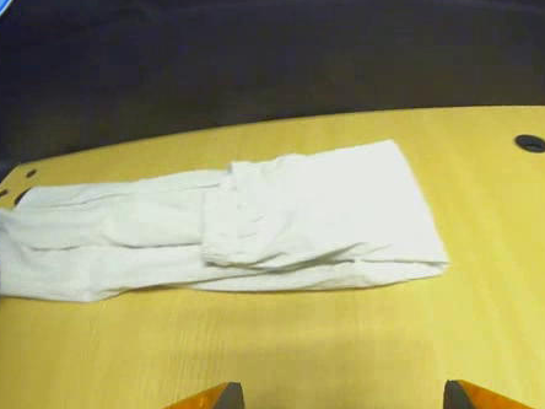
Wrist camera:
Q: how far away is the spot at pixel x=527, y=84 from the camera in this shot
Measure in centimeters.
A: approx. 45.5 centimeters
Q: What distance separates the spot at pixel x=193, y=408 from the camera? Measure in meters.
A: approx. 0.123 meters
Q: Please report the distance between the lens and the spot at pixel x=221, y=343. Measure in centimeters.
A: approx. 28.5 centimeters
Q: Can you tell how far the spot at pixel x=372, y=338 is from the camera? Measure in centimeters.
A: approx. 26.7 centimeters
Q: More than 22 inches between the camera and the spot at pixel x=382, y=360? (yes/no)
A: no
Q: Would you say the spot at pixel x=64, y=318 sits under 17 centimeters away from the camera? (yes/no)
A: no
